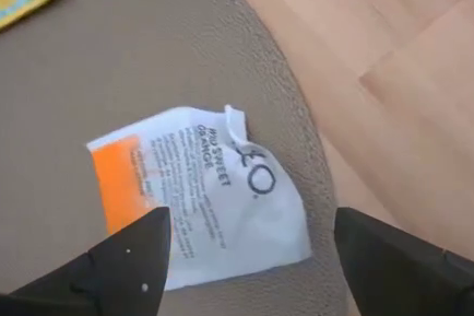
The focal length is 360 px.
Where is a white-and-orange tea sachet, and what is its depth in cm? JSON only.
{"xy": [199, 195], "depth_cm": 13.2}
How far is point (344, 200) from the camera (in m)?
0.124
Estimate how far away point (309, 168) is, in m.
0.128
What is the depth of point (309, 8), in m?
0.135
